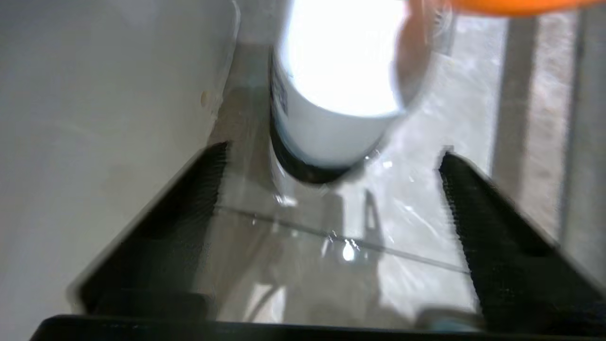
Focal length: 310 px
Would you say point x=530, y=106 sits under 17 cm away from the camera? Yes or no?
no

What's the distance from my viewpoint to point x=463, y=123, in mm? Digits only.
340

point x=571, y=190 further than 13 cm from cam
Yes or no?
yes

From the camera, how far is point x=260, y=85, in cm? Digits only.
34.4

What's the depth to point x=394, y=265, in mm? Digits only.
305

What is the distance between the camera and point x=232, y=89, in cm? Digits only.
34.0

